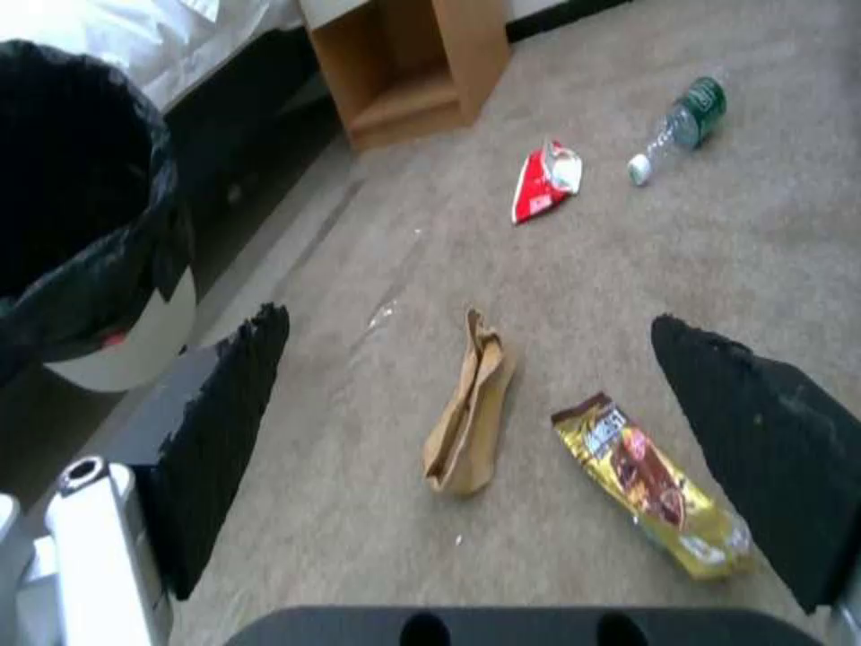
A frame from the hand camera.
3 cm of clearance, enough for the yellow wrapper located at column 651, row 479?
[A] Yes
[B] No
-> [B]
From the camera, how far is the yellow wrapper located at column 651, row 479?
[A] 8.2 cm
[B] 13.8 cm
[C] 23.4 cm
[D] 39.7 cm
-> [D]
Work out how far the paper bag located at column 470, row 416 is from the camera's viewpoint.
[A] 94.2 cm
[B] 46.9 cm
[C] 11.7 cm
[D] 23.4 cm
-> [B]
